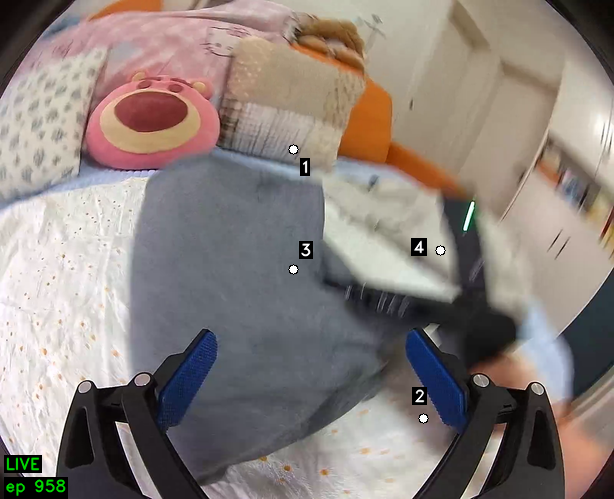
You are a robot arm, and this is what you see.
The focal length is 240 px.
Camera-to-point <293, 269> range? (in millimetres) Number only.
213

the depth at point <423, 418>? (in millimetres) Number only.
168

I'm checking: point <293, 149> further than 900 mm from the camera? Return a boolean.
False

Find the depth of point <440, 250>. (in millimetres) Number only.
351

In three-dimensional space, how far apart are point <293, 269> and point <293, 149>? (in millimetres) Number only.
492

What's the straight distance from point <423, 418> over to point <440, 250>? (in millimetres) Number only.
272

